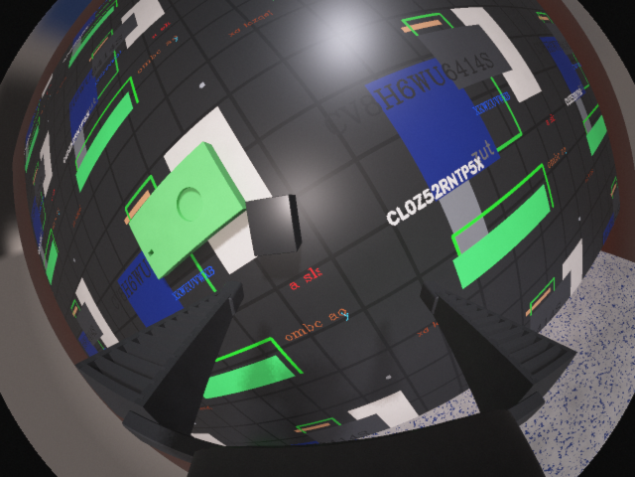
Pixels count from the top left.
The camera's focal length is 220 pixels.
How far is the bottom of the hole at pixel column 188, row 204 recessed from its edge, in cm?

0.4 centimeters.

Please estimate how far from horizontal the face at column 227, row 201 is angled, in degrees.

0°.

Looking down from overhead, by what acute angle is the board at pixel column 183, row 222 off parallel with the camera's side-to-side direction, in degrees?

33°.

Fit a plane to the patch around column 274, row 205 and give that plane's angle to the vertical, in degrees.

90°.

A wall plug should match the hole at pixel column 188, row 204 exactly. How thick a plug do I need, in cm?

2.8 centimeters.

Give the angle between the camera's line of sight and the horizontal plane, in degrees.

79°.

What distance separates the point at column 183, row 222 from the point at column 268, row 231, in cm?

8.2 centimeters.

